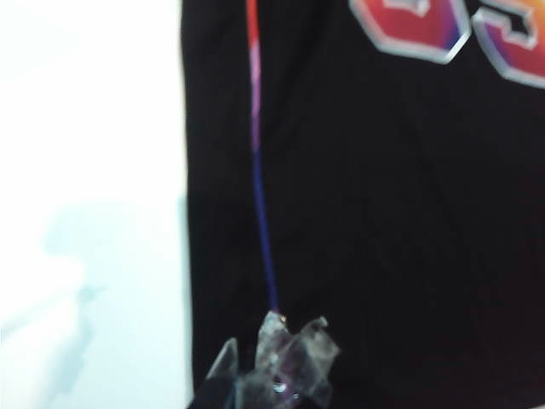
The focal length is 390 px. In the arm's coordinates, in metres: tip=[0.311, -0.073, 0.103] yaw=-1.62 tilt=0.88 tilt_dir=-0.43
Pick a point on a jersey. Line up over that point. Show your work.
Jersey: at (383, 214)
Spot straight below the gripper: (180, 342)
Gap right in the picture ≈ 0.108 m
Gap up in the picture ≈ 0.069 m
Picture right, in the arm's axes = (cos(yaw), sin(yaw)) = (cos(-1.62), sin(-1.62)) = (-0.049, -0.999)
Picture up, in the arm's axes = (-sin(yaw), cos(yaw)) = (0.999, -0.049)
Move = gap right * picture right + gap up * picture up = 0.108 * (-0.049, -0.999) + 0.069 * (0.999, -0.049) = (0.064, -0.111) m
Goal = tip + move = (0.311, -0.073) + (0.064, -0.111) = (0.375, -0.184) m
Distance to move = sqrt(0.064^2 + (-0.111)^2) = 0.128 m
Lined up already (within 0.02 m)? 0.128 >= 0.02, so no
